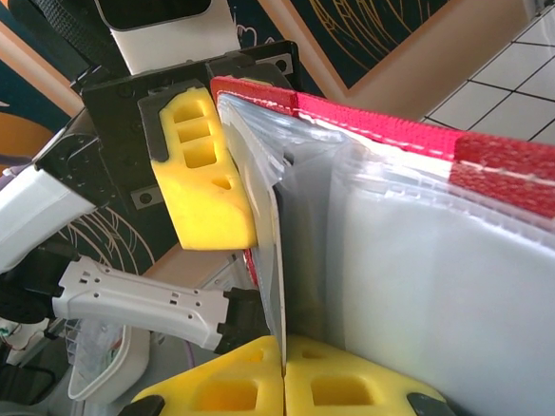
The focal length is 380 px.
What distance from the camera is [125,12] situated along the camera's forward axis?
147 millimetres

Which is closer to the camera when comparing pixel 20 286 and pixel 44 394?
pixel 20 286

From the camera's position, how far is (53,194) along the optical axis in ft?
0.939

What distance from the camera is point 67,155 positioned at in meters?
0.255

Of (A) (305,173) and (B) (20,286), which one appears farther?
(B) (20,286)

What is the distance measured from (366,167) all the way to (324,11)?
673 millimetres

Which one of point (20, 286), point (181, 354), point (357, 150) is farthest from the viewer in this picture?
point (181, 354)

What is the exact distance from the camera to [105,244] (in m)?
0.729

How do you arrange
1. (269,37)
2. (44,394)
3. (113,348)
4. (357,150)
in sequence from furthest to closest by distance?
(44,394), (113,348), (269,37), (357,150)

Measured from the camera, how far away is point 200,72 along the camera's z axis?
158 millimetres

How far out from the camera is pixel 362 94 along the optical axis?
738mm

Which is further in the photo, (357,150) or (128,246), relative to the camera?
(128,246)

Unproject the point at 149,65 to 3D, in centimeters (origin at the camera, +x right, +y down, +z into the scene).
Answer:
(-5.6, -6.2, 16.4)

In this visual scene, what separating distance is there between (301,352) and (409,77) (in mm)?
772

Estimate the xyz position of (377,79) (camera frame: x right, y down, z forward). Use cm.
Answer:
(19.4, -24.9, 73.3)

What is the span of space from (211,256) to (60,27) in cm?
64.2

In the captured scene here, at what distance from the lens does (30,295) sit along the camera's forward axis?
0.396 m

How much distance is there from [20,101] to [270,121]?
2.117 ft

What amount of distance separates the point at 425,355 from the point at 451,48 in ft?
2.706

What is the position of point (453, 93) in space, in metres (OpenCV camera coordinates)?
(0.330, -0.214, 0.705)

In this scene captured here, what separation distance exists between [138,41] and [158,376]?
2.336 feet

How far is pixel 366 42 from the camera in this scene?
0.696 metres

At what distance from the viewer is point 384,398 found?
0.201 ft
